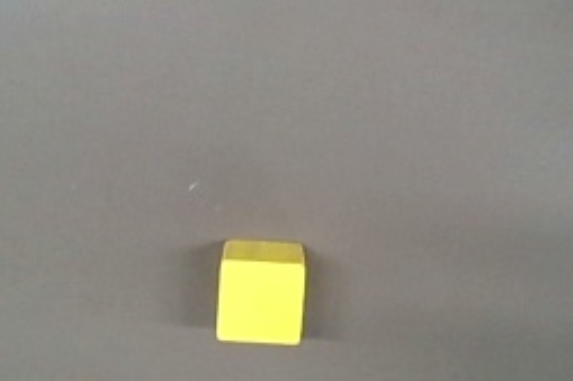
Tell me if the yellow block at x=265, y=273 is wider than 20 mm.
Yes
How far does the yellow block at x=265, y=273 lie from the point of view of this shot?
51 cm
